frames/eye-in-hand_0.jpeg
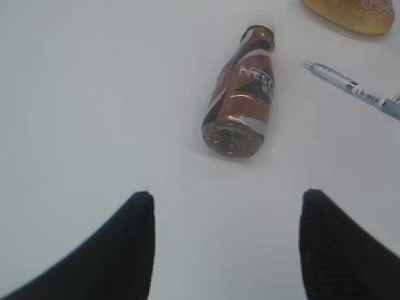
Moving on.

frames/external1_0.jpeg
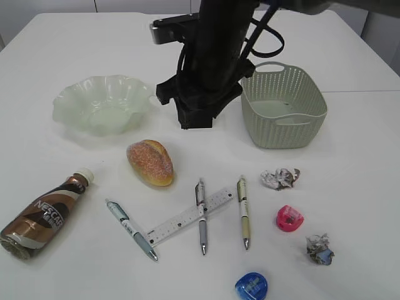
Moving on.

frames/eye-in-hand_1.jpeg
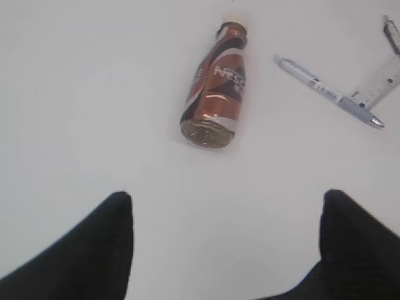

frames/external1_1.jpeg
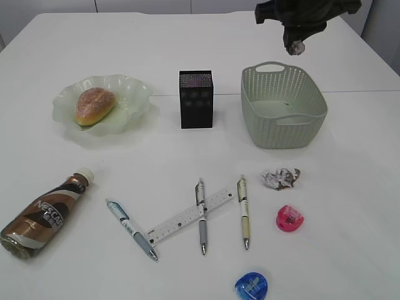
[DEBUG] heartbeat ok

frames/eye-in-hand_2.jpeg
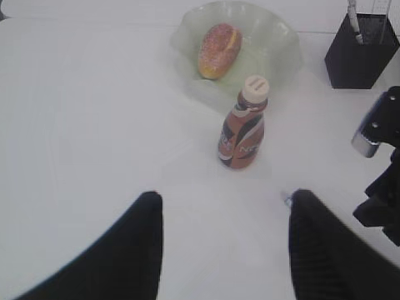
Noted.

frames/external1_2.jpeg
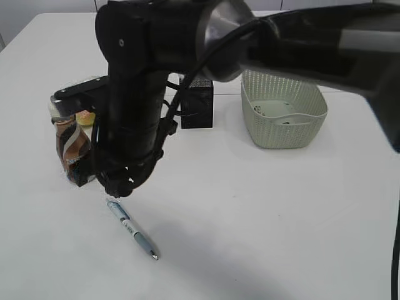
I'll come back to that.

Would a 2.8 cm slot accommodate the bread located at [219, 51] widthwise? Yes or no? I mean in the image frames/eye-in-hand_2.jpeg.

No

